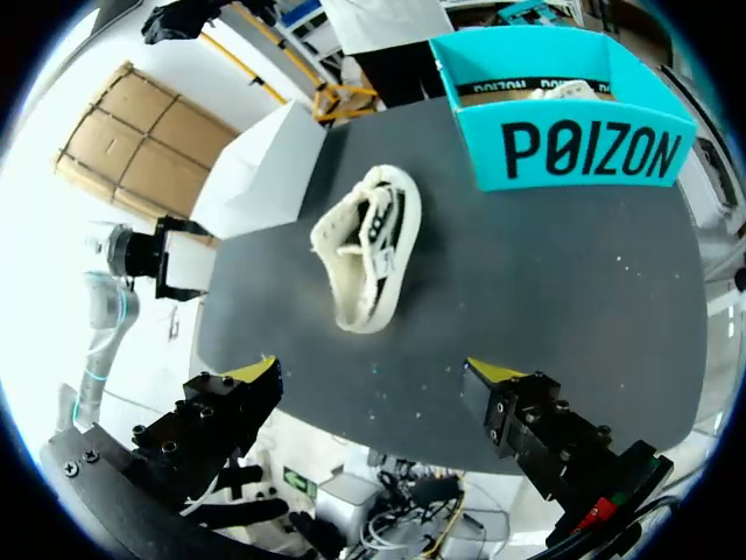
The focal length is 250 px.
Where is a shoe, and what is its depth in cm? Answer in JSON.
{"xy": [364, 239], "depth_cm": 28.2}
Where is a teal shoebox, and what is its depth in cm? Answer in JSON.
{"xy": [495, 116], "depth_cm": 19.5}
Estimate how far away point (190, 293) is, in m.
0.302
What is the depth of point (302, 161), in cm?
52.1
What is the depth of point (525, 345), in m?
0.244
